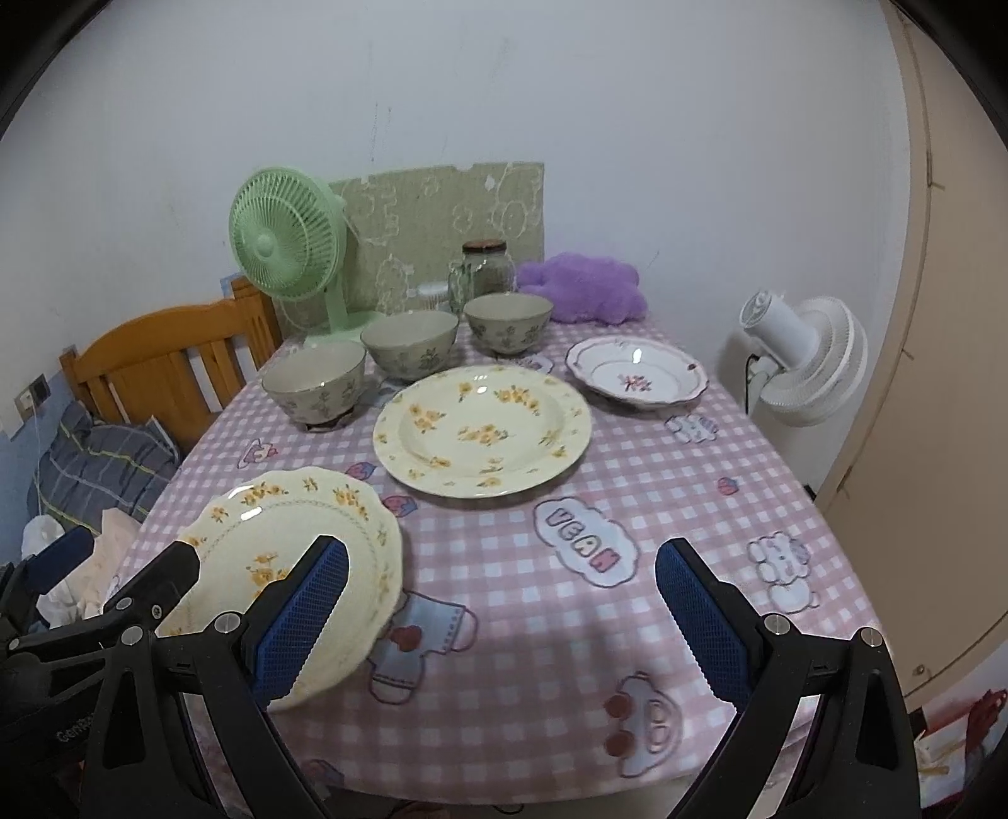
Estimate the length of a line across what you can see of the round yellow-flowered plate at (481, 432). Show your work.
True span ≈ 20.4 cm
Edges: (373, 432), (592, 432)
Span in pixels = 592 − 373 = 219 px
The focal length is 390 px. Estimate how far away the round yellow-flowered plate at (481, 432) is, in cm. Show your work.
Distance from the camera = focal length × true span / span in pixels = 390 × 20.4 / 219 = 36.3 cm
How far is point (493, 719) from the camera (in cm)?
18.0
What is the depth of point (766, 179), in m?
0.543
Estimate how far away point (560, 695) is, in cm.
19.1
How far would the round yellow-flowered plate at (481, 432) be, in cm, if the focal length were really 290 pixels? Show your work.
Distance from the camera = focal length × true span / span in pixels = 290 × 20.4 / 219 = 27.0 cm
